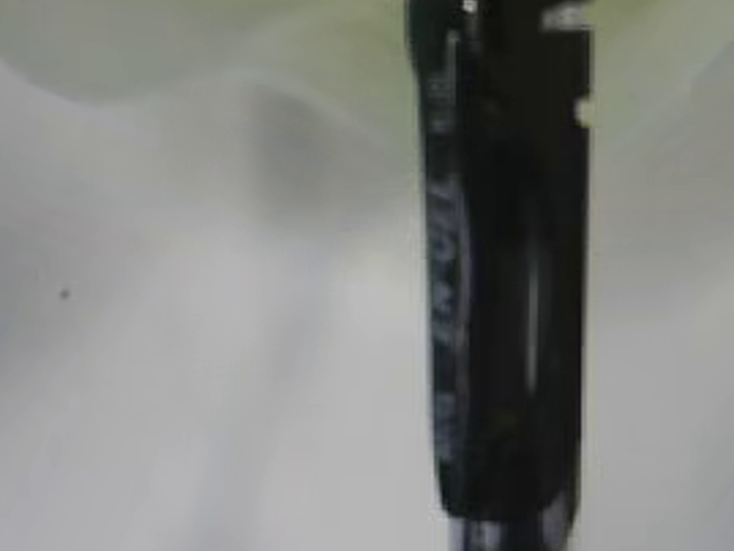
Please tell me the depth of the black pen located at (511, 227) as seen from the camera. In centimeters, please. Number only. 9.4
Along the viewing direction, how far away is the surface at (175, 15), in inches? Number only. 8.6
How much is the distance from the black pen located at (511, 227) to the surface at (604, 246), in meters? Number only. 0.145
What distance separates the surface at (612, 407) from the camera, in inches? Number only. 9.1
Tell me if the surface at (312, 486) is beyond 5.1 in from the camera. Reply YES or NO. YES.
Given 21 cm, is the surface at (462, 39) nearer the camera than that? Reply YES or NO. YES.
